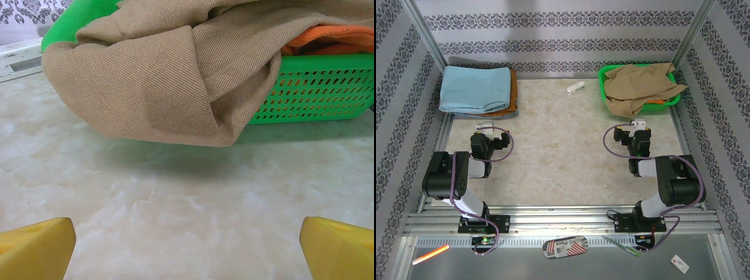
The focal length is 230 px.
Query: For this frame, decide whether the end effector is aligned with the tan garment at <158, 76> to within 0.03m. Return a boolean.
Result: false
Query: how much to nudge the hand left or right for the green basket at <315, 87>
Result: 0.117m to the right, approximately.
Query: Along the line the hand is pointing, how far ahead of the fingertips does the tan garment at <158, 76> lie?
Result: Around 0.073m forward.
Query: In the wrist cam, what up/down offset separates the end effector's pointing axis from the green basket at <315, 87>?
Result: I'd say 0.027m up.
